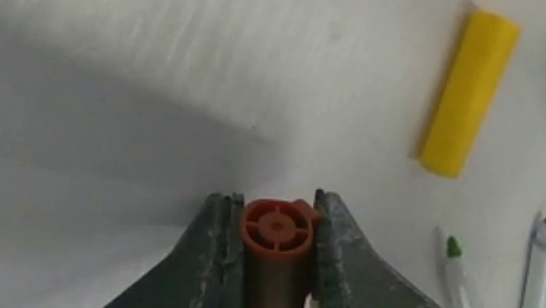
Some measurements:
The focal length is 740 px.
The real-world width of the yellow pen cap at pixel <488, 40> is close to 0.01 metres.
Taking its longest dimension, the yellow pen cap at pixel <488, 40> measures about 0.04 metres.
